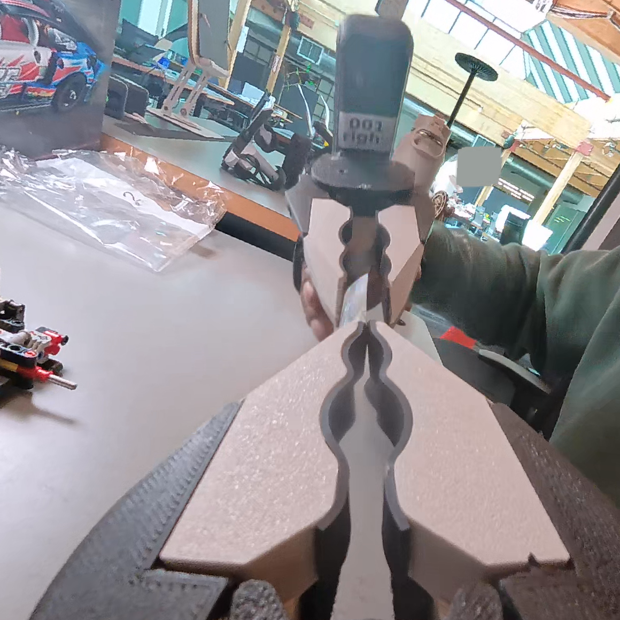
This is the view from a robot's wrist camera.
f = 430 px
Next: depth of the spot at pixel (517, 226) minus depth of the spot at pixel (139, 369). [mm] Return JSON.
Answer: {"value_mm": 3024}
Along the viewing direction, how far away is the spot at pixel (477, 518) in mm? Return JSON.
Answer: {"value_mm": 64}
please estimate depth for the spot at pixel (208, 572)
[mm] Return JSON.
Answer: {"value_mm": 61}
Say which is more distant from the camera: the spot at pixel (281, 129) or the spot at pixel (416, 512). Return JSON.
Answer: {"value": "spot at pixel (281, 129)"}
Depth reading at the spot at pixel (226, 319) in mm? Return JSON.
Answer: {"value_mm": 473}
